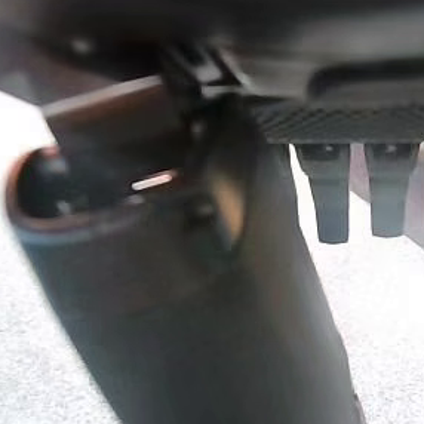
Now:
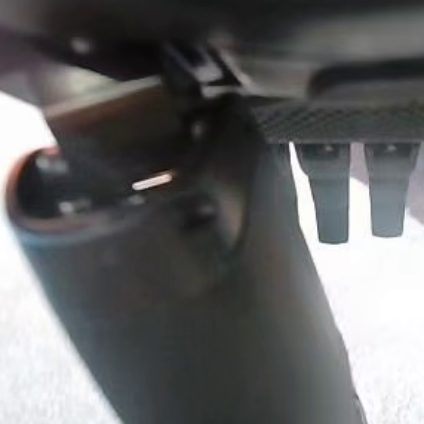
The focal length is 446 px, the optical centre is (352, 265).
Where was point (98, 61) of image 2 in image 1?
on the gripper
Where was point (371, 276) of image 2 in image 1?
[335, 272]
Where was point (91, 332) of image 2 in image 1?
on the gripper
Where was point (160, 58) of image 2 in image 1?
on the gripper
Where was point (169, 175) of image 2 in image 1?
on the gripper
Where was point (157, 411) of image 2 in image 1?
on the gripper
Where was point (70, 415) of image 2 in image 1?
out of view
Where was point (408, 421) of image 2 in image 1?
hidden
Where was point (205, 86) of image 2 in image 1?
on the gripper
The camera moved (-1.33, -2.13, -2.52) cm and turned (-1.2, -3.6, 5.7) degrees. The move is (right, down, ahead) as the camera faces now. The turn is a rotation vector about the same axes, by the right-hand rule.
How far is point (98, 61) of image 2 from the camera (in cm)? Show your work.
Match in image 1: it moves with the camera, so can't triangulate
Depth: about 5.1 cm
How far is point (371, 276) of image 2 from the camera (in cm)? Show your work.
Match in image 1: (335, 272)
Lens distortion: small
Corrected for the turn = (335, 272) rotated by (1.2, 3.6, -5.7) degrees = (363, 263)
Parallax in y = 263 - 276 = -13 px
Pixels from centre = 263 - 265 = -2 px
Depth = (focal length * move down - pixels from centre * move ahead) / parallax = (446 * (-2.13) - (-2) * (-2.52)) / (-13) = (-949.98 - 5.04) / (-13) = -955.02 / (-13) = 73.5 cm
